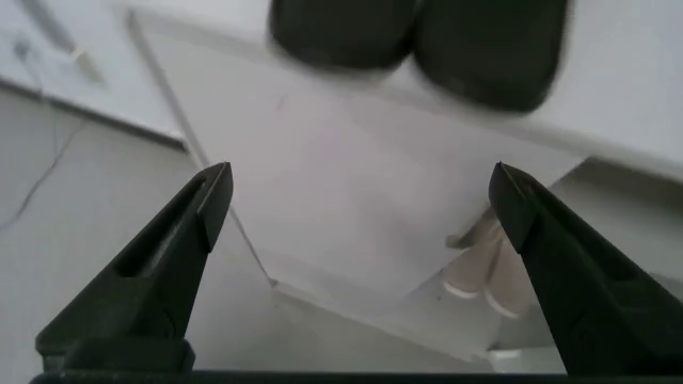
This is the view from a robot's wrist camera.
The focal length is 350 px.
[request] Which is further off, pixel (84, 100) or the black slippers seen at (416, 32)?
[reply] pixel (84, 100)
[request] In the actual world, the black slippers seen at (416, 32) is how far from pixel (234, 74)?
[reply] ~10.7 centimeters
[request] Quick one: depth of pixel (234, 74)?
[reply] ~20.7 centimeters
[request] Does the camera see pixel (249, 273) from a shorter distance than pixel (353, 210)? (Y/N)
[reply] N
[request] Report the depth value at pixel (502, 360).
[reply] ~65.4 centimeters
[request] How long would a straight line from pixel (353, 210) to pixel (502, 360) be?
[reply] ~54.1 centimeters
